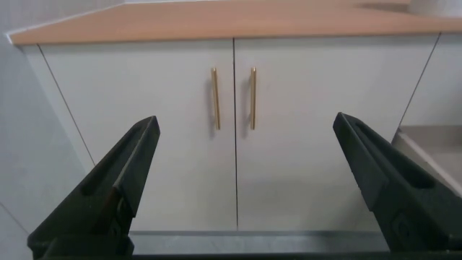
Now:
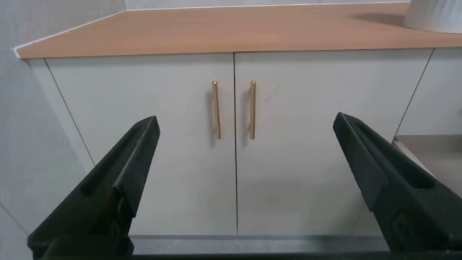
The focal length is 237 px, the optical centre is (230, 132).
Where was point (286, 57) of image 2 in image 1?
[287, 43]
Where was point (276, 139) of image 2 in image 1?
[277, 129]
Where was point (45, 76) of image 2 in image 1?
[39, 64]
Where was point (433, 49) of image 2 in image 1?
[439, 34]
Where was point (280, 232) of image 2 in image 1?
[281, 228]
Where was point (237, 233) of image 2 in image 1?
[236, 229]
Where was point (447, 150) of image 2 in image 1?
[452, 141]
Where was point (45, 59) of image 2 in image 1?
[38, 45]
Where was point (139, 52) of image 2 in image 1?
[136, 37]
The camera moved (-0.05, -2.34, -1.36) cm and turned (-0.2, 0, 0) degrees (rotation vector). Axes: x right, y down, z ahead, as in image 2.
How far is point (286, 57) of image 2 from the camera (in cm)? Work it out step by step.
Same point in image 1: (287, 43)
Lens distortion: small
Without the rotation = (287, 43) rotated by (0.2, 0, 0) degrees = (287, 42)
Disparity in y = 42 − 57 = -15 px
Pixels from centre = 42 − 132 = -90 px
Depth = (focal length × move down − pixels from centre × move ahead) ÷ disparity = (237 × (-2.34) − (-90) × (-1.36)) ÷ (-15) = (-554.58 − 122.4) ÷ (-15) = -676.98 ÷ (-15) = 45.1 cm
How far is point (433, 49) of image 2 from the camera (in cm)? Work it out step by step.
Same point in image 1: (439, 34)
Lens distortion: small
Without the rotation = (439, 34) rotated by (0.2, 0, 0) degrees = (439, 33)
Disparity in y = 33 − 49 = -16 px
Pixels from centre = 33 − 132 = -99 px
Depth = (focal length × move down − pixels from centre × move ahead) ÷ disparity = (237 × (-2.34) − (-99) × (-1.36)) ÷ (-16) = (-554.58 − 134.64) ÷ (-16) = -689.22 ÷ (-16) = 43.1 cm
